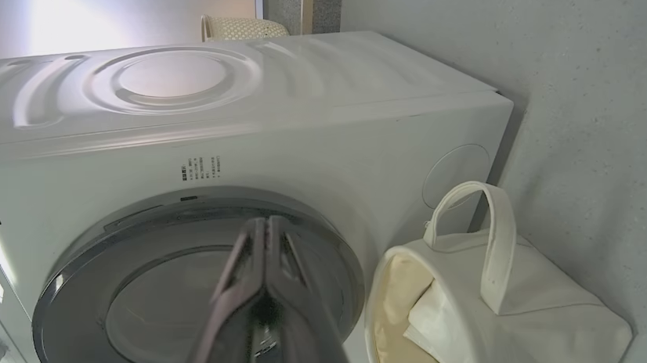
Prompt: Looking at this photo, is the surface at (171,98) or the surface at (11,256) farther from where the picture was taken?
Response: The surface at (171,98)

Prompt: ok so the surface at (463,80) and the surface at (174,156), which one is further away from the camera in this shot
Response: The surface at (463,80)

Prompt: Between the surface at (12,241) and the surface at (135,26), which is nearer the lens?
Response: The surface at (12,241)

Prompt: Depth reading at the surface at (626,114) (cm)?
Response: About 44.9 cm

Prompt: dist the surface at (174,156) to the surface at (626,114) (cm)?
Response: About 49.3 cm

